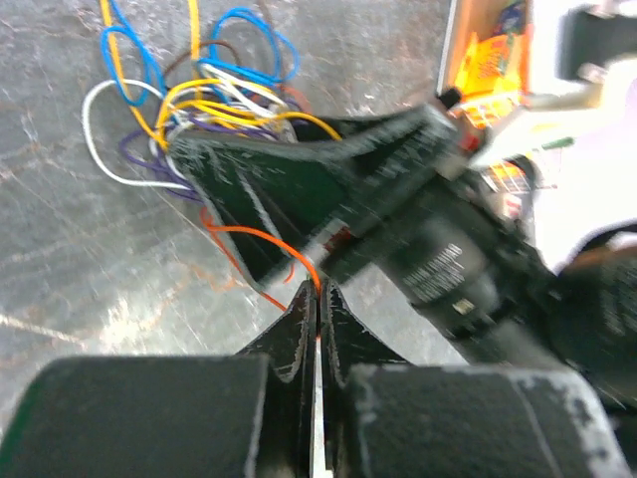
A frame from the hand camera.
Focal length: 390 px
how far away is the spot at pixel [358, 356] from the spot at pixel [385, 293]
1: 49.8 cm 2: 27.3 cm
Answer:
2: 27.3 cm
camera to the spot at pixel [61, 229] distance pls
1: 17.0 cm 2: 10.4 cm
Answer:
1: 17.0 cm
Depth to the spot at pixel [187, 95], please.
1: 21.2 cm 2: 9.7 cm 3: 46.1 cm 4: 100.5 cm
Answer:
1: 21.2 cm
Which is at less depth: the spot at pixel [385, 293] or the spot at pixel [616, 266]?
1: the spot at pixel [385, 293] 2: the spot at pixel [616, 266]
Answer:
2: the spot at pixel [616, 266]
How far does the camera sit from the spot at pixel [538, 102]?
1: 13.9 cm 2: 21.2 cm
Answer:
1: 13.9 cm
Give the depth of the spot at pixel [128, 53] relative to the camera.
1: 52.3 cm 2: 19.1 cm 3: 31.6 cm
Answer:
2: 19.1 cm
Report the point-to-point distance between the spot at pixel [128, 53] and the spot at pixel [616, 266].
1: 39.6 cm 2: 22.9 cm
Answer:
2: 22.9 cm
